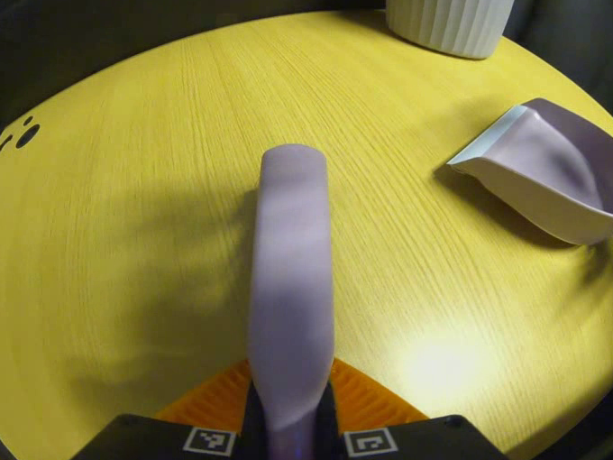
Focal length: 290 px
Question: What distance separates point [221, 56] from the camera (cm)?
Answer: roughly 26.9 centimeters

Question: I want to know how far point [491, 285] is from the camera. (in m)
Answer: roughly 0.159 meters

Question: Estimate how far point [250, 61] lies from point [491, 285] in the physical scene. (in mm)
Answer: roughly 321 millimeters

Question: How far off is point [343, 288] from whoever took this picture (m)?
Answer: roughly 0.162 meters

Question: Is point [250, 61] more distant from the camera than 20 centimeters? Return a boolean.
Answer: true

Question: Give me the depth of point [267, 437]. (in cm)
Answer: roughly 8.6 centimeters

